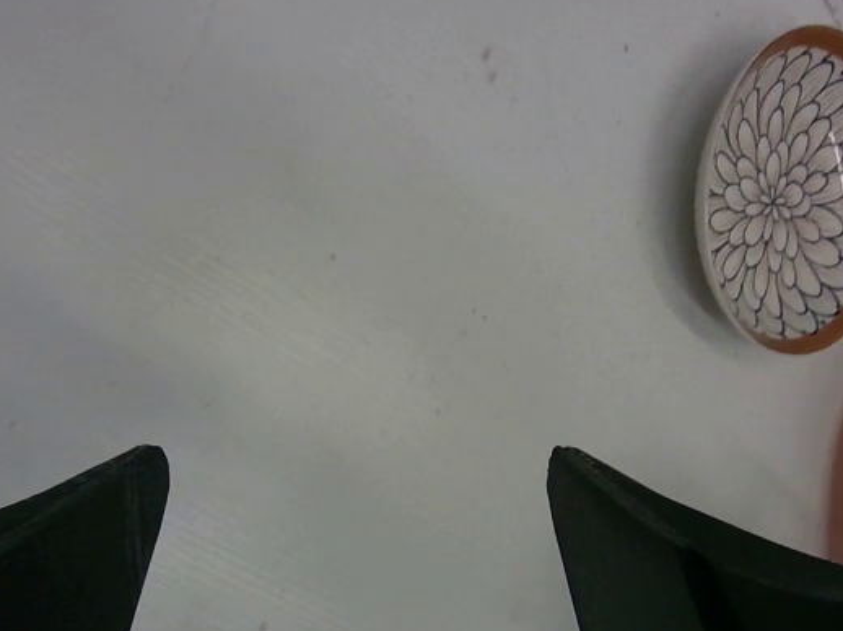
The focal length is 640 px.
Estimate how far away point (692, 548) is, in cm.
8.5
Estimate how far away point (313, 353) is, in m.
0.304
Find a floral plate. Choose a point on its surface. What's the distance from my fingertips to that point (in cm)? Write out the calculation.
Where the fingertips would meet: pixel (354, 459), depth: about 14.9 cm
Floral plate: pixel (796, 192), depth: about 42.9 cm
Ahead = object depth - fingertip depth = 42.9 - 14.9 = 28.0 cm
Right of the fingertips: about 29.0 cm
Down from the fingertips: about -15.1 cm
Distance = sqrt(ahead^2 + right^2 + down^2) = sqrt(28.0^2 + 29.0^2 + (-15.1)^2) = 43.0 cm
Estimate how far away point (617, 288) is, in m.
0.380
